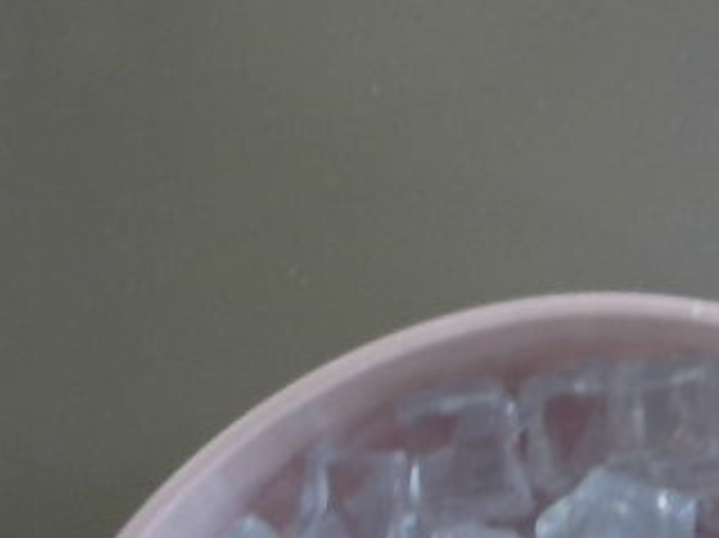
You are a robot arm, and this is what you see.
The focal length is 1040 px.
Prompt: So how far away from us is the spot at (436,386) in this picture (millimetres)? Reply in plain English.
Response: From where the picture was taken, the spot at (436,386) is about 196 mm away.

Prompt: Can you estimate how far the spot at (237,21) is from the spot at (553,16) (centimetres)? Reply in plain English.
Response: The distance of the spot at (553,16) from the spot at (237,21) is about 8.6 cm.

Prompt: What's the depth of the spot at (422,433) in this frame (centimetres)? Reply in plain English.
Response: In this image, the depth of the spot at (422,433) is roughly 19.9 cm.

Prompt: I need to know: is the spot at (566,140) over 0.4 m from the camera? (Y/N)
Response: N

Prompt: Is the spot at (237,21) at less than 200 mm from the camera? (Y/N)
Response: N

